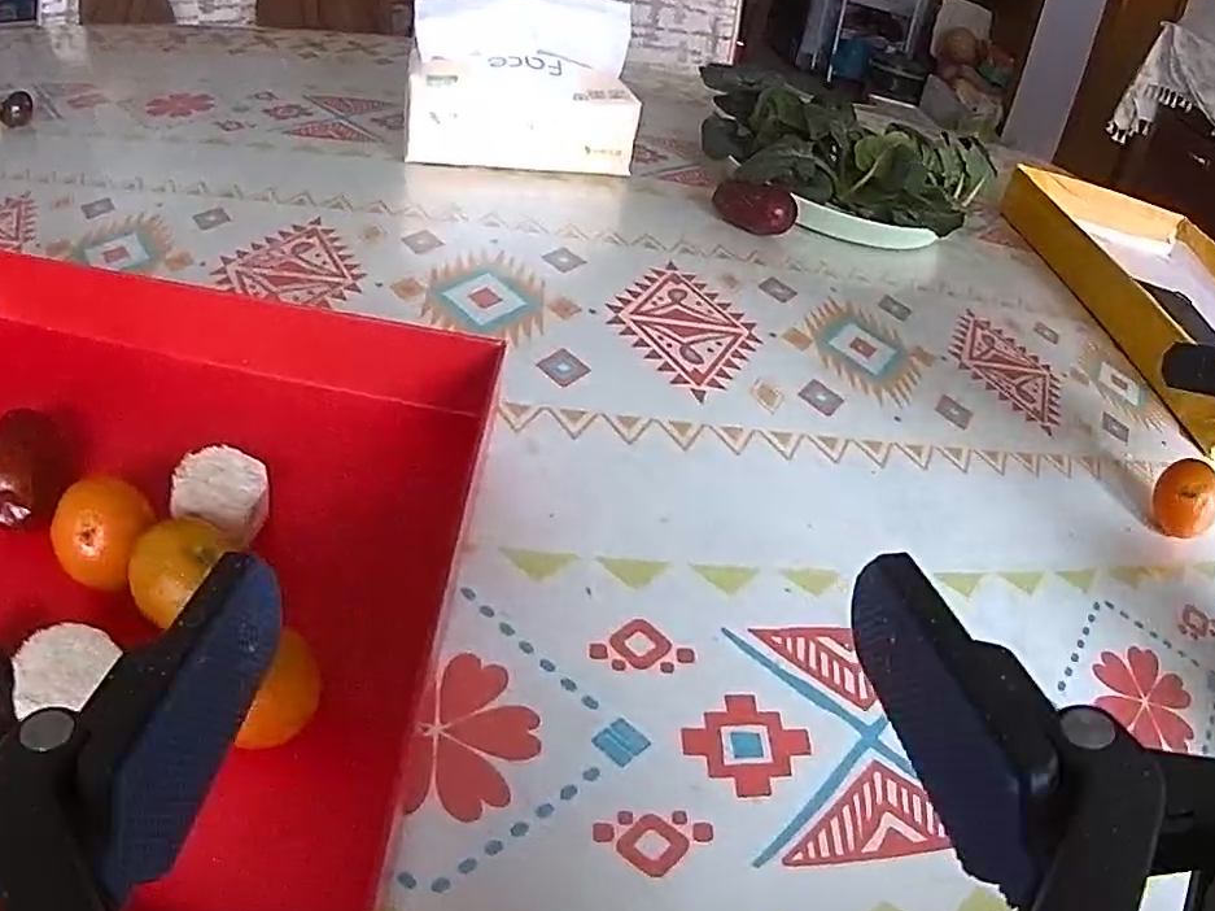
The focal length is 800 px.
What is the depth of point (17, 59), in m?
0.577
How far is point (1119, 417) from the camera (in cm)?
36.8
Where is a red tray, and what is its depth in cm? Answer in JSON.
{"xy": [365, 417], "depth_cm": 28.1}
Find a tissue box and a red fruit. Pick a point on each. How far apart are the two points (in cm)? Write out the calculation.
Tissue box: at (573, 118), depth ≈ 46.5 cm
Red fruit: at (754, 206), depth ≈ 45.1 cm
Offset across the image ≈ 11.8 cm
Depth offset = 46.5 - 45.1 = 1.4 cm
Straight-line distance = sqrt(offset across the image^2 + depth offset^2) = sqrt(11.8^2 + 1.4^2) = 11.9 cm
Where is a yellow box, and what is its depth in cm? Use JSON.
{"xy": [1049, 206], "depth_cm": 51.9}
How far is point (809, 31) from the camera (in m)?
3.802
